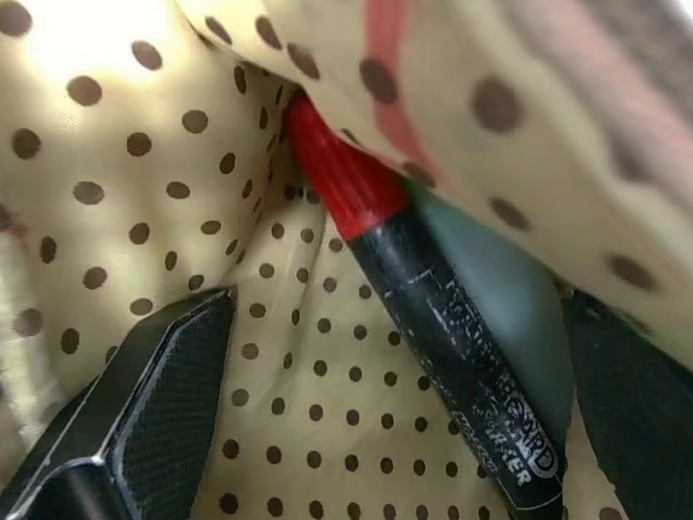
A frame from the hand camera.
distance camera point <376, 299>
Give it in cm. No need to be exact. approx. 12 cm
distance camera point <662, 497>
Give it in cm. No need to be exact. approx. 6 cm
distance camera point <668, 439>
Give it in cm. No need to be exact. approx. 6 cm
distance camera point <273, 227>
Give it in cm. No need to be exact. approx. 11 cm
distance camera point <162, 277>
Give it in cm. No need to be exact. approx. 8 cm
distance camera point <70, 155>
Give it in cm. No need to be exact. approx. 7 cm
